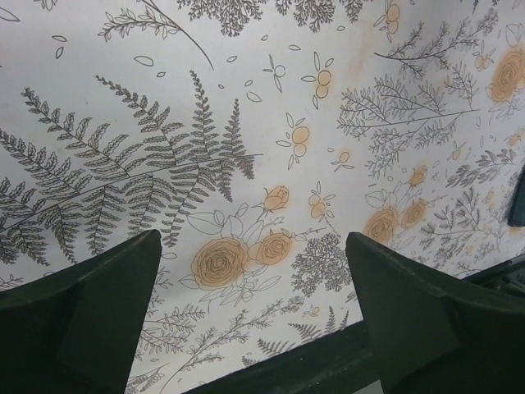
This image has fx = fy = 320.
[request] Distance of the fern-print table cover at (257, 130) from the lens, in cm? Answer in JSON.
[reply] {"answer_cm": 18.8}
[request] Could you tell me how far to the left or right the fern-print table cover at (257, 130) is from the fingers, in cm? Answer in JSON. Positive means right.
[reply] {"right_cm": 0.2}
